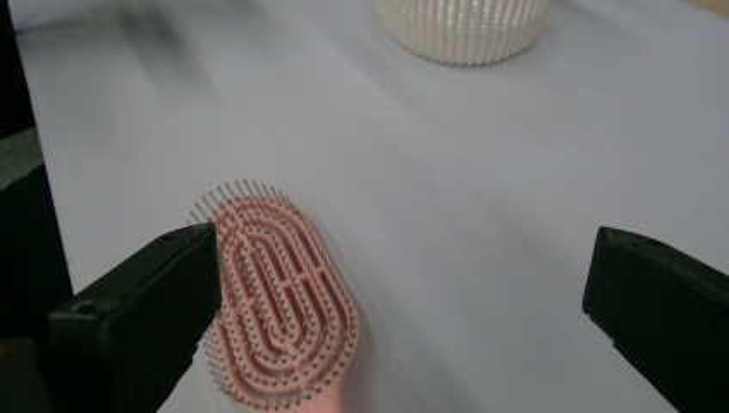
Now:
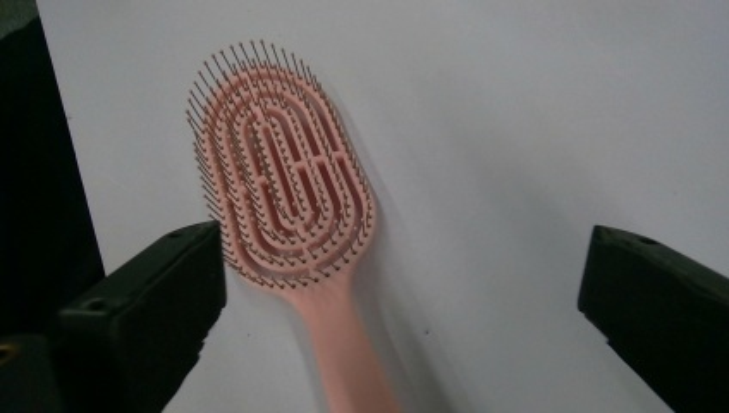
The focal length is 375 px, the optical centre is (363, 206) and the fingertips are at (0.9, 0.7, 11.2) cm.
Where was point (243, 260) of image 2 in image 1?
[238, 385]
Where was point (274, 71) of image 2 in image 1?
[256, 201]
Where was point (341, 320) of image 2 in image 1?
out of view
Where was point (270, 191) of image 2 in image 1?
[260, 313]
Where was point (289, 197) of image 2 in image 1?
[278, 316]
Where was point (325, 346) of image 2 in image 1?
out of view
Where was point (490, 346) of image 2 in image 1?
out of view
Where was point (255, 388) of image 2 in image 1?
out of view
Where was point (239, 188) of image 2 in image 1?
[231, 313]
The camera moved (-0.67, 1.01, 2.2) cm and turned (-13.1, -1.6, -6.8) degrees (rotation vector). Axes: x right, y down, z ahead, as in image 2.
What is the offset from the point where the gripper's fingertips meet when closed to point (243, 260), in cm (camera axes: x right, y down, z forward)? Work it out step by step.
Same point in image 1: (238, 385)
Lens distortion: small
Corrected for the turn = (238, 385) rotated by (13.1, 1.6, 6.8) degrees = (244, 274)
Parallax in y = 274 - 260 = 14 px
Pixels from centre = 274 - 206 = 68 px
Depth = (focal length * move down - pixels from centre * move ahead) / parallax = (375 * 1.01 - 68 * 2.2) / 14 = (378.75 - 149.6) / 14 = 229.15 / 14 = 16.4 cm
Right of the camera = (x - centre x) * depth / focal length = (243 - 363) * 16.4 / 375 = -5.2 cm
Down from the camera = (y - centre y) * depth / focal length = (260 - 206) * 16.4 / 375 = 2.4 cm
Offset = (right, down, depth) - fingertips = (-5.2, 2.4, 16.4) - (0.9, 0.7, 11.2) = (-6.1, 1.7, 5.2) cm
Is that point where the fingertips would close? no
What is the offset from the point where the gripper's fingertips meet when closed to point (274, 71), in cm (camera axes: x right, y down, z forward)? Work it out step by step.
Same point in image 1: (256, 201)
Lens distortion: small
Corrected for the turn = (256, 201) rotated by (13.1, 1.6, 6.8) degrees = (270, 101)
Parallax in y = 101 - 71 = 30 px
Pixels from centre = 101 - 206 = -105 px
Depth = (focal length * move down - pixels from centre * move ahead) / parallax = (375 * 1.01 - (-105) * 2.2) / 30 = (378.75 - (-231)) / 30 = 609.75 / 30 = 20.3 cm
Right of the camera = (x - centre x) * depth / focal length = (274 - 363) * 20.3 / 375 = -4.8 cm
Down from the camera = (y - centre y) * depth / focal length = (71 - 206) * 20.3 / 375 = -7.3 cm
Offset = (right, down, depth) - fingertips = (-4.8, -7.3, 20.3) - (0.9, 0.7, 11.2) = (-5.7, -8.0, 9.1) cm
Is that point where the fingertips would close? no
